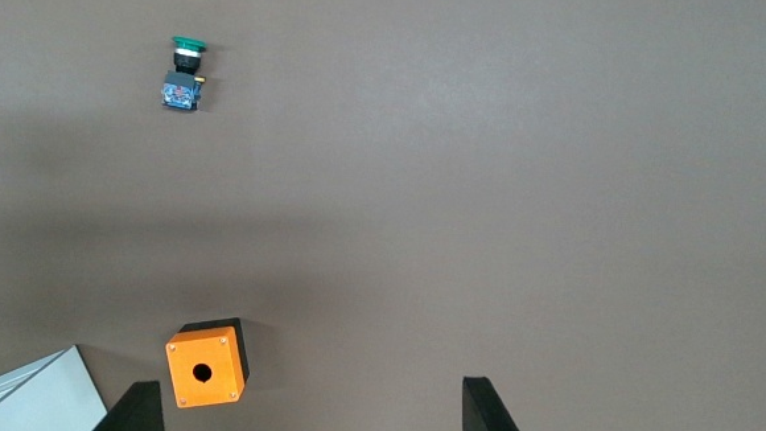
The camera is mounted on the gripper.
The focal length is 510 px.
The camera sees the orange box at (206, 354) at a depth of 57cm.
Relative to the jaws, the side-to-side position of the orange box at (206, 354) is 14cm to the left.
